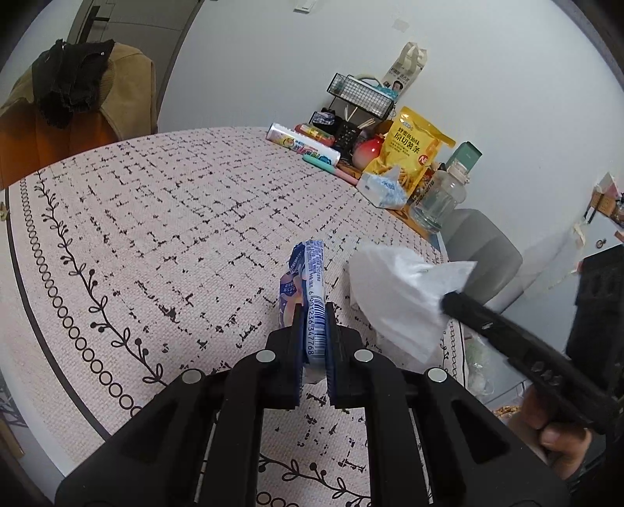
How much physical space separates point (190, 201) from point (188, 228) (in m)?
0.051

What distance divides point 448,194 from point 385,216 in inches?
9.13

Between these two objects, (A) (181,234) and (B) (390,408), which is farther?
(A) (181,234)

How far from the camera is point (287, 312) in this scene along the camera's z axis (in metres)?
0.153

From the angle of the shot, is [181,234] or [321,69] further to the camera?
[321,69]

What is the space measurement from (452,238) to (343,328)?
1.014 meters

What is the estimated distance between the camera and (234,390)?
62mm

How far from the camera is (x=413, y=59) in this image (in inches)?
24.96

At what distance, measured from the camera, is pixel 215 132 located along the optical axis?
47.3 centimetres

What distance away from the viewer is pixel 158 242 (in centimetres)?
20.3

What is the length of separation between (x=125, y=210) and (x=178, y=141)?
229mm

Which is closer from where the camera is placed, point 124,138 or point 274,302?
point 274,302

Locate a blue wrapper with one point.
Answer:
[308,289]

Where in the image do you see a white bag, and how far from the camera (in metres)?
(394,296), 0.198 metres

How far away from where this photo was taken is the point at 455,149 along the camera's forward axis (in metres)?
0.837

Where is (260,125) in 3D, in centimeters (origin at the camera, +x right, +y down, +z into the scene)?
(-26.6, -65.3, 111.8)

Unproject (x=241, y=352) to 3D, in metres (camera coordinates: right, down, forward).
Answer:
(-0.055, 0.080, 0.171)

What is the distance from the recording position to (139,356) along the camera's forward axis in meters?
0.124

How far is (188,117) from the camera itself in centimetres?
124.4

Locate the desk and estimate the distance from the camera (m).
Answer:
(156, 218), 0.221 m
